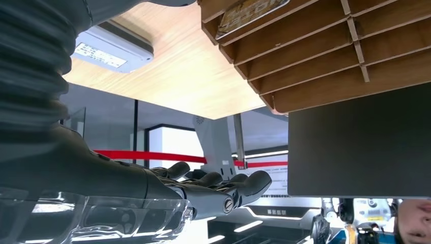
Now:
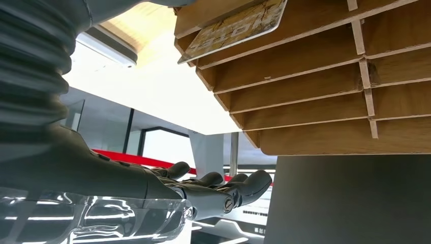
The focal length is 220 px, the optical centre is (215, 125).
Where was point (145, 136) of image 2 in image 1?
[149, 135]
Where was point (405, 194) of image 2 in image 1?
[397, 126]
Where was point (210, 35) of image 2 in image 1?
[236, 15]
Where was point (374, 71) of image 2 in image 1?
[359, 26]
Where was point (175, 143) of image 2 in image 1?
[179, 137]
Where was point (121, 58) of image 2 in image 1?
[141, 51]
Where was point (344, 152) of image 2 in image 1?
[344, 97]
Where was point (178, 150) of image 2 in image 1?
[183, 143]
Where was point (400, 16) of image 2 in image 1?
out of view
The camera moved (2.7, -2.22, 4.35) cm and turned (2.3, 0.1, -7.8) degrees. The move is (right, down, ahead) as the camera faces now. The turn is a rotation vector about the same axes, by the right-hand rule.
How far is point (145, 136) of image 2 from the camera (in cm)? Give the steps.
Same point in image 1: (149, 135)
Lens distortion: small
Without the rotation = (149, 135) rotated by (-2.3, -0.1, 7.8) degrees = (147, 135)
Disparity in x = 147 - 145 = 2 px, too small to triangulate
Depth ≈ 377.7 cm
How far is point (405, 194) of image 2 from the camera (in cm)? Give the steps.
Same point in image 1: (397, 126)
Lens distortion: small
Without the rotation = (397, 126) rotated by (-2.3, -0.1, 7.8) degrees = (395, 160)
Disparity in y = 160 - 194 = -34 px
Pixels from centre = 160 - 125 = 35 px
Depth = (focal length × move down - pixels from centre × move ahead) / disparity = (220 × (-2.22) - 35 × 4.35) / (-34) = (-488.4 - 152.25) / (-34) = -640.65 / (-34) = 18.8 cm
